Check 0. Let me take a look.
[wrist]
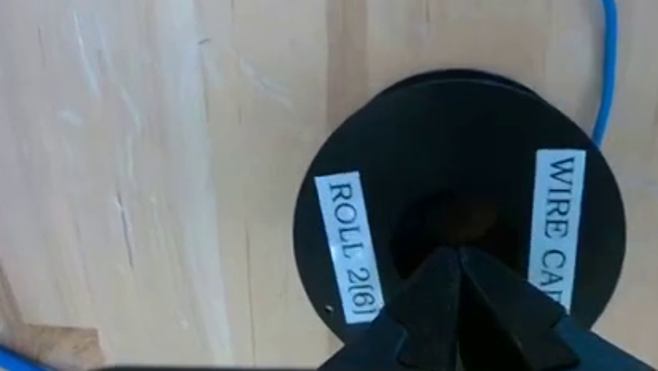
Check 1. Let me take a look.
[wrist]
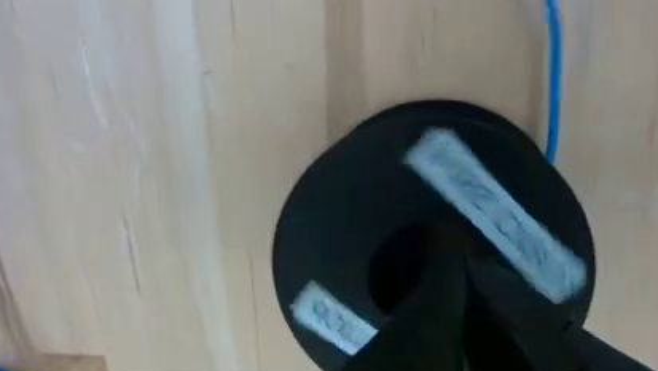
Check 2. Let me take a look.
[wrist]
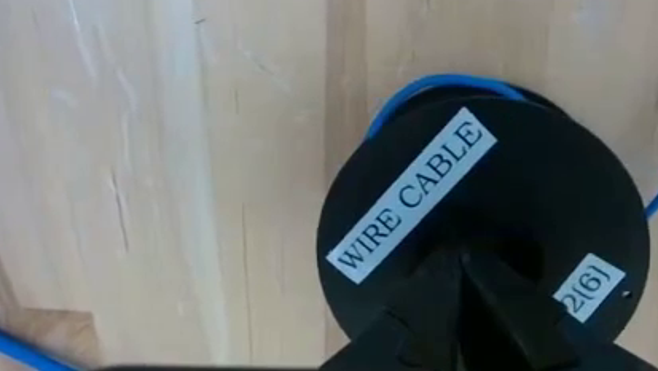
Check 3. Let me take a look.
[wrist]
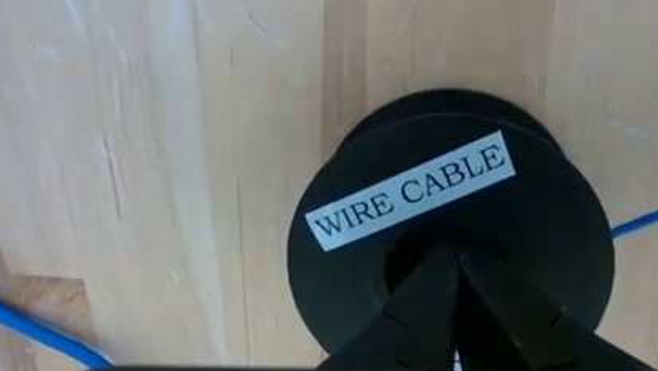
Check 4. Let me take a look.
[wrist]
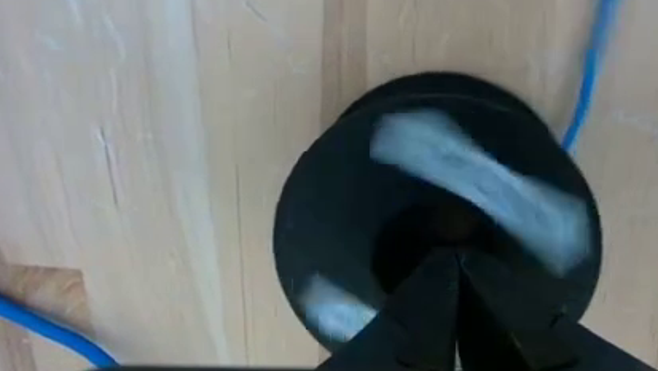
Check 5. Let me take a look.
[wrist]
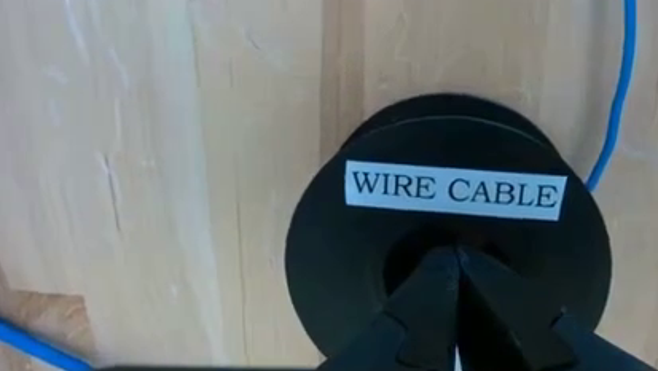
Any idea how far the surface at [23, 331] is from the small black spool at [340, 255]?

approx. 12.0 cm

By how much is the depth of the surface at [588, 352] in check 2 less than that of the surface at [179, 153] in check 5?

8.8 cm

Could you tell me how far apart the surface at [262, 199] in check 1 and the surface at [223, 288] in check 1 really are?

approx. 3.1 cm

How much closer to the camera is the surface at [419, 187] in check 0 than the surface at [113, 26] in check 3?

2.5 cm

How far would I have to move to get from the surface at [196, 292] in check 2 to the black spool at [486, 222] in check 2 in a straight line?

approx. 9.4 cm

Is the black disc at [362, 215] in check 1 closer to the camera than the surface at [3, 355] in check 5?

yes

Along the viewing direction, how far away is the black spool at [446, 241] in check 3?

approx. 10.1 cm

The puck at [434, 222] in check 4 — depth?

approx. 10.4 cm

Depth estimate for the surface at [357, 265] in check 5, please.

approx. 11.3 cm

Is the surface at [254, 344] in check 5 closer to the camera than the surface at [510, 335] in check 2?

no

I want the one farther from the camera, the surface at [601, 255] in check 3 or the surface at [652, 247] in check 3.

the surface at [652, 247] in check 3

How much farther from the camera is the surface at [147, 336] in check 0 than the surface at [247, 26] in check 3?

3.5 cm

